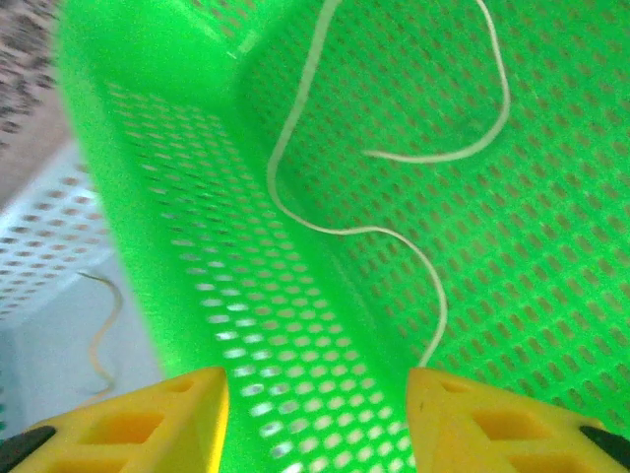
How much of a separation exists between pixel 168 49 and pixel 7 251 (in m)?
0.179

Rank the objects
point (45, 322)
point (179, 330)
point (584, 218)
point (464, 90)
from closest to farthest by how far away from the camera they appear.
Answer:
point (179, 330)
point (584, 218)
point (464, 90)
point (45, 322)

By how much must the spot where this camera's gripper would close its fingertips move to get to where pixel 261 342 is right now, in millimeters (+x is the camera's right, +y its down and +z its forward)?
(-22, 5, 60)

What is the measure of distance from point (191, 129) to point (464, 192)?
0.481 ft

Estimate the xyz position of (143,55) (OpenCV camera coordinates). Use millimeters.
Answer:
(-95, -102, 212)

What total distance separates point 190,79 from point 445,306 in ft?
0.636

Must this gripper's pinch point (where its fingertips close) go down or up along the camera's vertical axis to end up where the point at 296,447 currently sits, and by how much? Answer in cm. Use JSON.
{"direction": "down", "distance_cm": 3.7}

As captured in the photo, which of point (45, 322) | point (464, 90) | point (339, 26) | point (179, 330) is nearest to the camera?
point (179, 330)

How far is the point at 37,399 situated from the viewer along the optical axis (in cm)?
33.4

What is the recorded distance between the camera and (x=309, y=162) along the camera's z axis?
21.9 centimetres

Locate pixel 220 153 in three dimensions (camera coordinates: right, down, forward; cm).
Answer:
(-5.3, -4.9, 21.5)

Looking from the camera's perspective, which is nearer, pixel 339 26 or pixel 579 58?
pixel 579 58

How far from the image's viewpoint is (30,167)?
377mm

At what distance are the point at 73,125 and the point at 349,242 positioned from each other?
143 millimetres

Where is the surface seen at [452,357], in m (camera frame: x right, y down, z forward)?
(0.062, 0.053, 0.174)

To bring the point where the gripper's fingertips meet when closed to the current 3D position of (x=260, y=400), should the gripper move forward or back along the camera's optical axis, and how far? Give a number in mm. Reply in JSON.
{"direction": "forward", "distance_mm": 44}

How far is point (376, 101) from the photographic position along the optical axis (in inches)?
7.99

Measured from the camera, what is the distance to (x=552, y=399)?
15.5cm

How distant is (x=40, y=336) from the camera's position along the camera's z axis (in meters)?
0.343

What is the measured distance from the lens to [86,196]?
24.2cm

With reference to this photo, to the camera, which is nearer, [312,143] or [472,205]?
[472,205]

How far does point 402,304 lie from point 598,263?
82 mm

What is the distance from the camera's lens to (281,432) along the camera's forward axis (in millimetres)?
134

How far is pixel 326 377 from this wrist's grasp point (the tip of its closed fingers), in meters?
0.071

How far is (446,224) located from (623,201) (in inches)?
2.66

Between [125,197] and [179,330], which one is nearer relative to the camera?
[179,330]

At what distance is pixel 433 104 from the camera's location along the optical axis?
0.188 m
